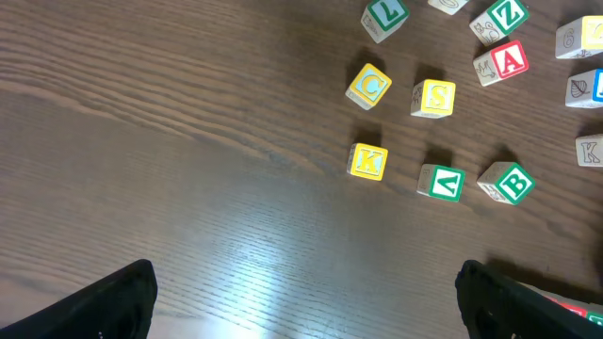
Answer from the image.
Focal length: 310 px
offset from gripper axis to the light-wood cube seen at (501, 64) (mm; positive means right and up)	[184, 36]
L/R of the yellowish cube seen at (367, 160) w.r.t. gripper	right
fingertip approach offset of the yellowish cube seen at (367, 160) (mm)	190
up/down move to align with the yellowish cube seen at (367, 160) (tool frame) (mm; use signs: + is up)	-46
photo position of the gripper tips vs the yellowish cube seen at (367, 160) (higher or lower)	lower
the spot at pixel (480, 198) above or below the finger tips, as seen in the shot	above
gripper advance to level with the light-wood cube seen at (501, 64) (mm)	226
